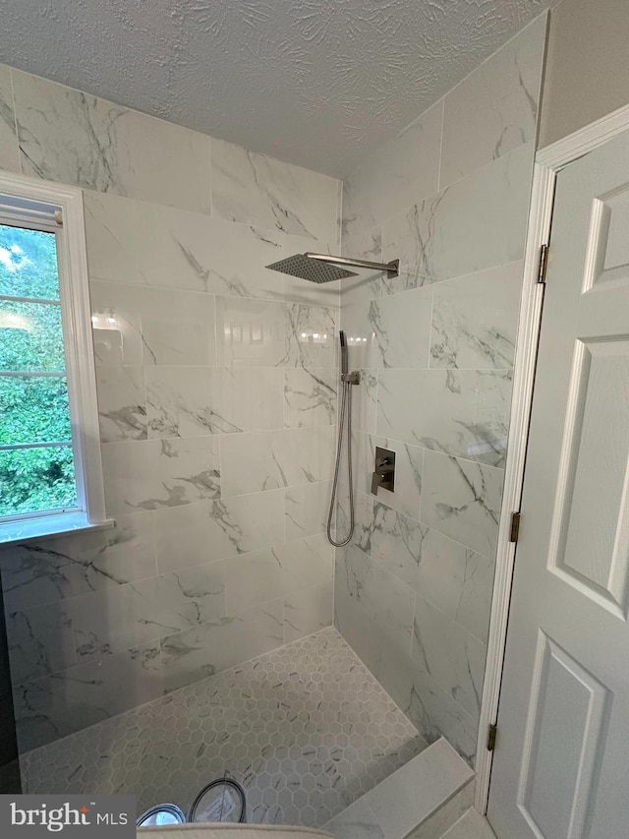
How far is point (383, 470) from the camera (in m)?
1.552
